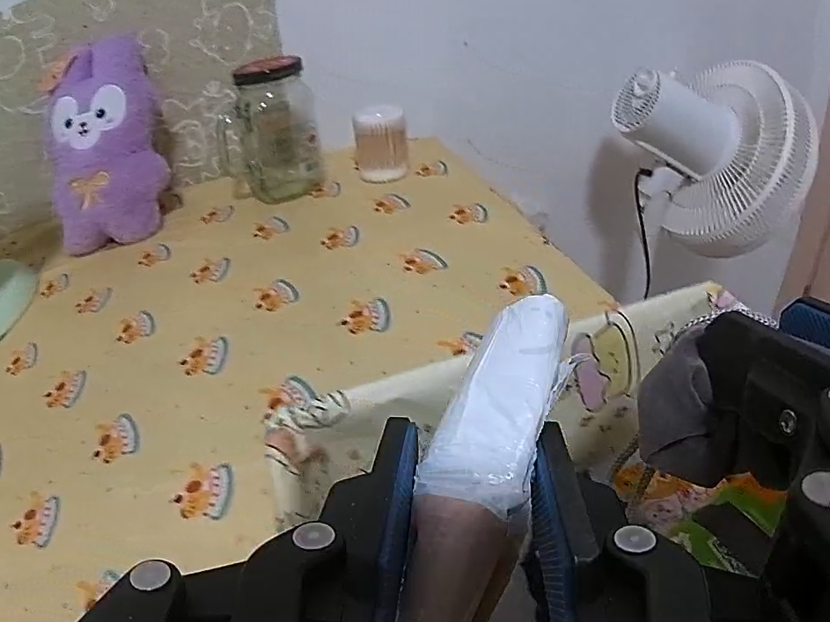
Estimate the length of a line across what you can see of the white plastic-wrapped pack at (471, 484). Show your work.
Actual size ≈ 2.3 cm
Endpoints: (415, 473), (529, 497)
Apparent size = √((529 - 415)² + (497 - 473)²) = 116 px
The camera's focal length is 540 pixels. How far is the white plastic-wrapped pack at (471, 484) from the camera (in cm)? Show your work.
Distance from the camera = focal length × actual size / apparent size = 540 × 2.3 / 116 = 10.7 cm
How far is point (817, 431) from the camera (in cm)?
7.6
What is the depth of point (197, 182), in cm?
57.9
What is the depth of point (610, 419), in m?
0.23
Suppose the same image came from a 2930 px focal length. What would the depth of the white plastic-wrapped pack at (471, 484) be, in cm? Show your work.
Distance from the camera = focal length × actual size / apparent size = 2930 × 2.3 / 116 = 58.1 cm
